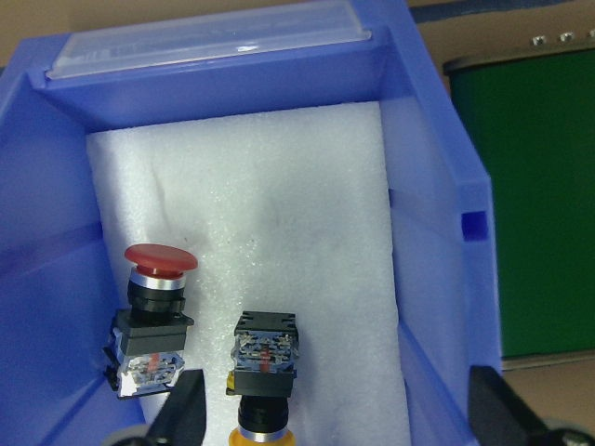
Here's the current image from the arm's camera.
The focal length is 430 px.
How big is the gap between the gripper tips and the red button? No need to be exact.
11 centimetres
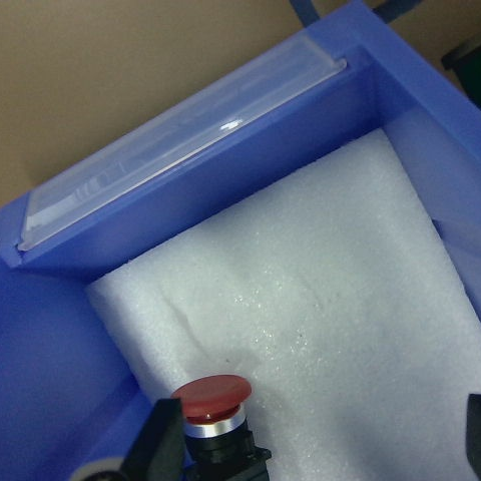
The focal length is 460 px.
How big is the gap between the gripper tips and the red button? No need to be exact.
6 centimetres
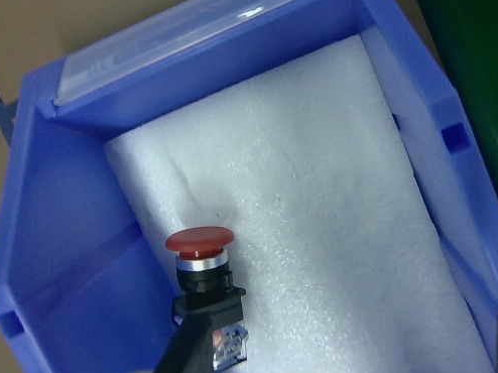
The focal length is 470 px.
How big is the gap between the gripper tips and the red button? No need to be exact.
12 centimetres
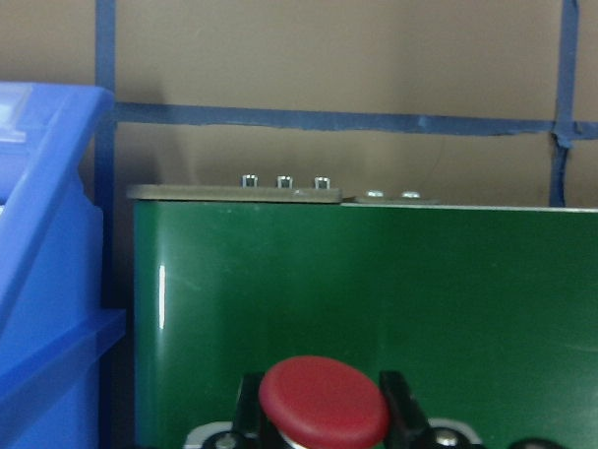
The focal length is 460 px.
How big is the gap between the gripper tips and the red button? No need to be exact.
3 centimetres
